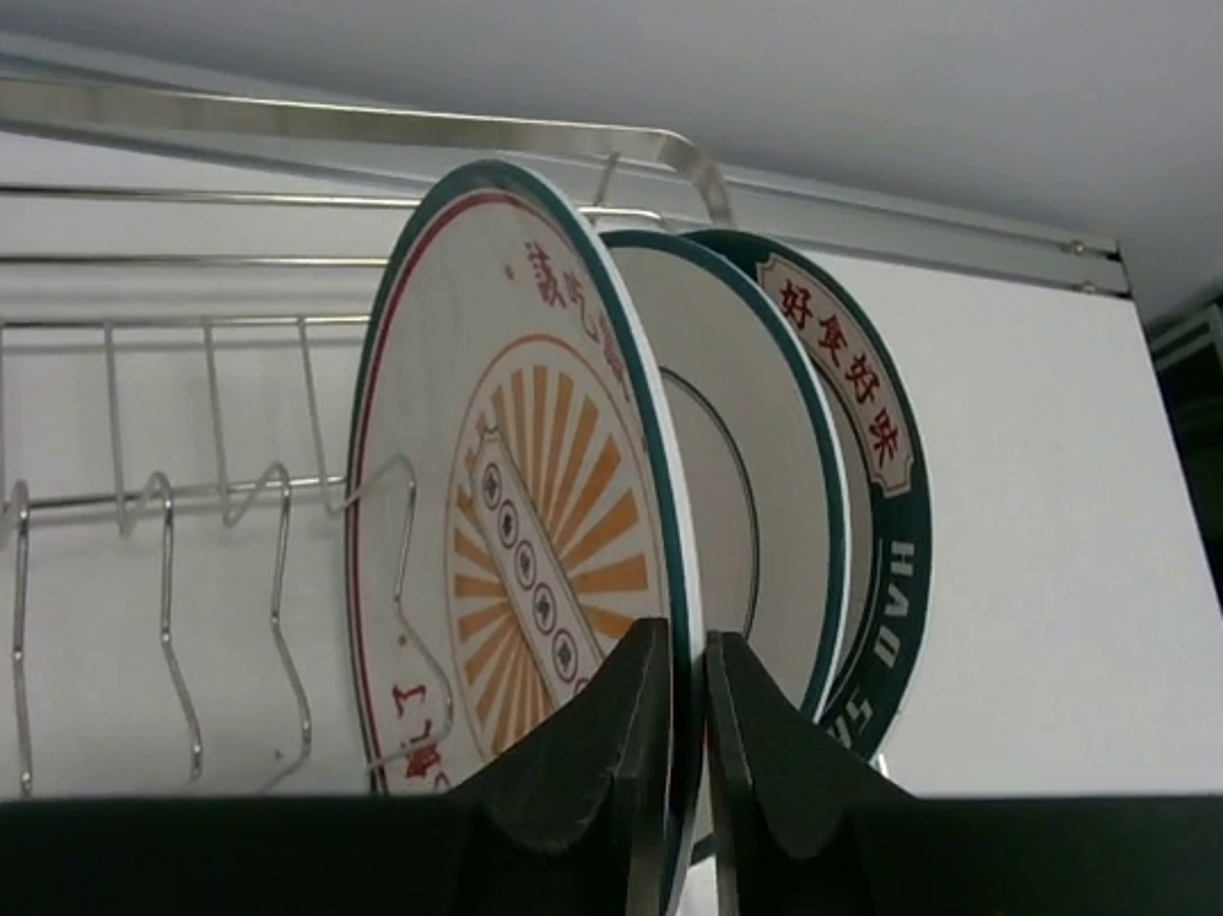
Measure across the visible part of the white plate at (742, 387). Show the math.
Actual span ≈ 12.0 cm
Opposite edges: (696, 244), (820, 707)
Apparent span = √((820 − 696)² + (707 − 244)²) = 479 px
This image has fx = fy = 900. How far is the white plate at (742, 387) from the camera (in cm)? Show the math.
Distance = focal length × actual span / apparent span = 900 × 12.0 / 479 = 22.5 cm
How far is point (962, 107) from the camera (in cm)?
47.3
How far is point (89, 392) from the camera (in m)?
0.306
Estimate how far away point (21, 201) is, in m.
0.317
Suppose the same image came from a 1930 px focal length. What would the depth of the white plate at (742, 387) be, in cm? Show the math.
Distance = focal length × actual span / apparent span = 1930 × 12.0 / 479 = 48.4 cm
